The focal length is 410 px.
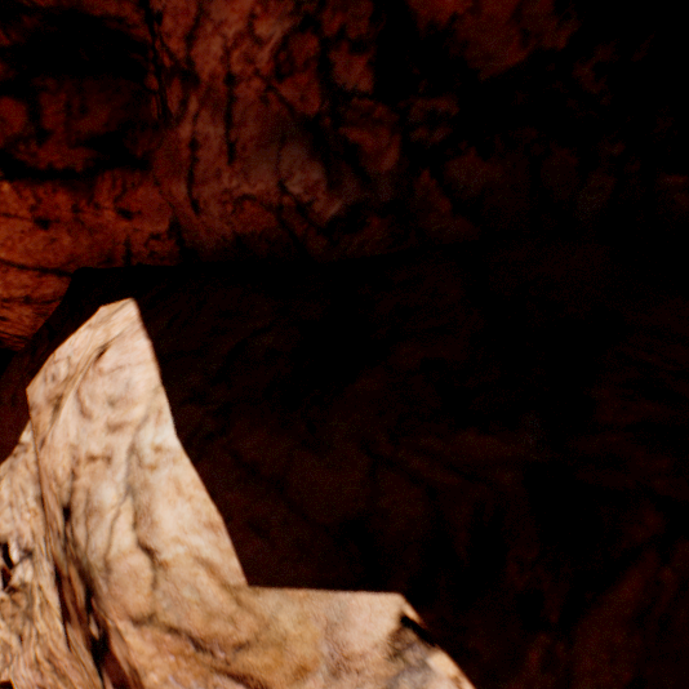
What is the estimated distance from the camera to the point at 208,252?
585 centimetres

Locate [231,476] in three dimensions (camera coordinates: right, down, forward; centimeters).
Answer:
(-104, 121, 369)

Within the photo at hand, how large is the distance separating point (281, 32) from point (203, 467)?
4269 mm

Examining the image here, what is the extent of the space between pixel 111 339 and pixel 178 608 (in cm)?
329

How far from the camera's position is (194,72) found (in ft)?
14.5

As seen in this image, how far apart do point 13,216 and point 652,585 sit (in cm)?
771

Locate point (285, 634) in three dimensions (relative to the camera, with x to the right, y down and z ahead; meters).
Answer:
(-0.51, 2.49, 3.43)

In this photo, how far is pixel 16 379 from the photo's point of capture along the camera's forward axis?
24.3 feet

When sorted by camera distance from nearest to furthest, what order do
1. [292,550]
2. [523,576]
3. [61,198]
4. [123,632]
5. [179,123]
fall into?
[523,576], [292,550], [123,632], [179,123], [61,198]

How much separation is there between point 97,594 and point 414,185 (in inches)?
218

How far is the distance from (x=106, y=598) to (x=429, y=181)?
5.54m

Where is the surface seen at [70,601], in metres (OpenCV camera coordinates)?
(-3.44, 3.23, 4.93)

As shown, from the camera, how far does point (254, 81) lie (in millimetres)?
4337

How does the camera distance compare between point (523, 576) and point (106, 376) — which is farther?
point (106, 376)

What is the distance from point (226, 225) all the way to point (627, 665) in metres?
5.65

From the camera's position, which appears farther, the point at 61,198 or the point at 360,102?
the point at 61,198

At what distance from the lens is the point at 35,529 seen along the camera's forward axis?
20.3ft

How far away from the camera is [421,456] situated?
3.28 m

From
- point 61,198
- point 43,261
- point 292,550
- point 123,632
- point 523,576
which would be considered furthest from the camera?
point 43,261

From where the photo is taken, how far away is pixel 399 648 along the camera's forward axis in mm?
3125

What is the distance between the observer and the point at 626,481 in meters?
2.94

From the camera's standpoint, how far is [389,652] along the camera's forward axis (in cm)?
315

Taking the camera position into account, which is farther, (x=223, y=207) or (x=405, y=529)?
(x=223, y=207)
